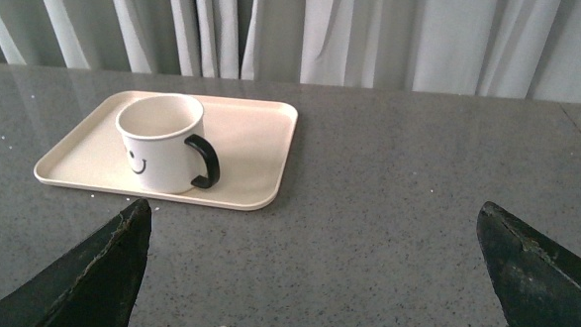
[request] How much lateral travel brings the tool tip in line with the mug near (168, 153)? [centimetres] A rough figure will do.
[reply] Left by 13 cm.
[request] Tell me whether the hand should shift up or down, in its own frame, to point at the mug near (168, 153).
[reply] Down.
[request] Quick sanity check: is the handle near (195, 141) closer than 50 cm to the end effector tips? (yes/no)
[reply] Yes.
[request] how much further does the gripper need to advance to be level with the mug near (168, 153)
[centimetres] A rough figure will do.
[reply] 27 cm.
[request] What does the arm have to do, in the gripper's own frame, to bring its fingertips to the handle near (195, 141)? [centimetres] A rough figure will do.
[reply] Left by 10 cm, down by 16 cm and forward by 28 cm.
